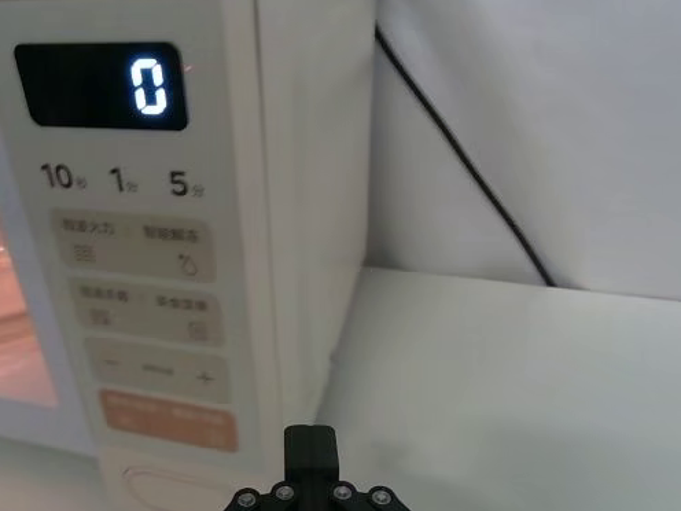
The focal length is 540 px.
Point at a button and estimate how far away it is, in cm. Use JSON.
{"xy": [147, 367], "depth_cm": 20.6}
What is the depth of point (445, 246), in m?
0.465
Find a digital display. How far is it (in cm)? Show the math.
Location: (88, 85)
Edge pixels: (100, 44), (100, 127)
Apparent span = 127 - 44 = 83 px
Real span: about 2.3 cm
Distance = focal length * real span / apparent span = 540 * 2.3 / 83 = 15.0 cm
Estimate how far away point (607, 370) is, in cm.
35.8
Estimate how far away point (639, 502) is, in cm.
27.2
